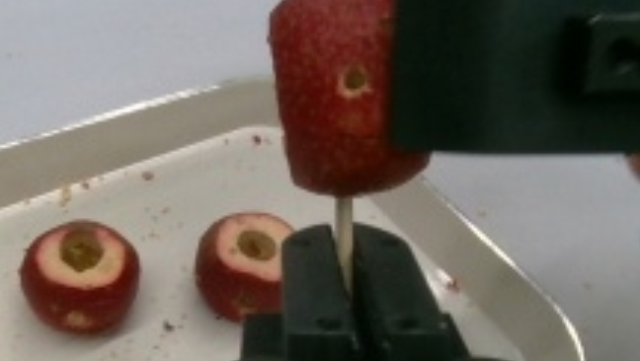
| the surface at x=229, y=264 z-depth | 0.16 metres. |
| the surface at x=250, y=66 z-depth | 0.27 metres. |
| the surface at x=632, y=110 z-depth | 0.08 metres. |
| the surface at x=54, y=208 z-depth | 0.19 metres. |
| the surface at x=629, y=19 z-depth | 0.07 metres. |
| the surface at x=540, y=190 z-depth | 0.27 metres. |
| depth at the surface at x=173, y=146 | 0.22 metres. |
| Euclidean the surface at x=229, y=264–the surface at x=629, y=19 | 0.11 metres. |
